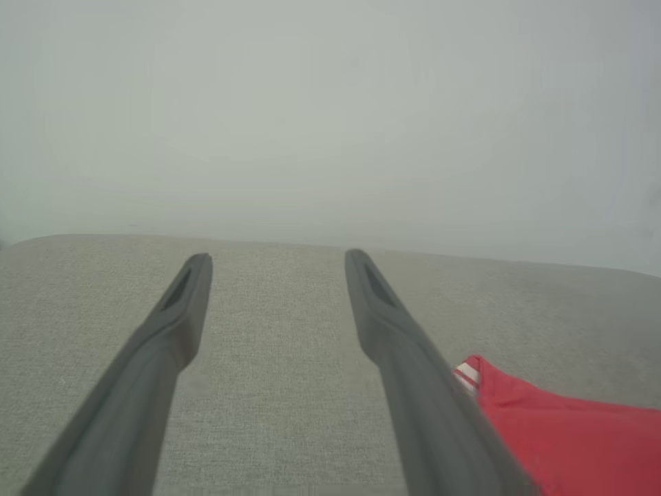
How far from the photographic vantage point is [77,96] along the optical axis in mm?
498

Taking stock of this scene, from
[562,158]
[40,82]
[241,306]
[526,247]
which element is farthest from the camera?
[526,247]

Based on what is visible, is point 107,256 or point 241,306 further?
point 107,256

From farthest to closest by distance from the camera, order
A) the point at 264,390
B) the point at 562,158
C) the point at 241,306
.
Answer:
the point at 562,158, the point at 241,306, the point at 264,390

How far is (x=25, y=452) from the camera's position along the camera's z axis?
193 millimetres

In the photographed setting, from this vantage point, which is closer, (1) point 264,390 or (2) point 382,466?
(2) point 382,466

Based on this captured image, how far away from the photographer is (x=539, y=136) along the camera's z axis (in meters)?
0.65

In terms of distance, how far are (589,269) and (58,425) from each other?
2.357 feet

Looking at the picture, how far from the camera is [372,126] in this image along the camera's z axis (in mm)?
595

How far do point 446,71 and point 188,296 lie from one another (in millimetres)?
621

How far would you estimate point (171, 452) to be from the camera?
0.21 m

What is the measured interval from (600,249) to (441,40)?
610 mm

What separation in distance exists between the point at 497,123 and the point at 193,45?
0.54 m

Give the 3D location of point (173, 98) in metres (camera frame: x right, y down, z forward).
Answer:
(-0.259, -0.247, 0.525)

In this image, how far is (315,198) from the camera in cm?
64.5

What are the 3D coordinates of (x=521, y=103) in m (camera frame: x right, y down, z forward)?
(0.337, -0.256, 0.617)

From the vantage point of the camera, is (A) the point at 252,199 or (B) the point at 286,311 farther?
(A) the point at 252,199

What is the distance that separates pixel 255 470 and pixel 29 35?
2.182ft

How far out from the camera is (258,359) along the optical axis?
0.29 meters

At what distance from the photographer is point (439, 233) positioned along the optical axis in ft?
2.37

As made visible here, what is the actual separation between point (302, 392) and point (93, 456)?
239 mm

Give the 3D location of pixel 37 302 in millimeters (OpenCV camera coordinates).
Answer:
(-296, 56, 309)

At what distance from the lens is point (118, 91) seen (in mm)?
506
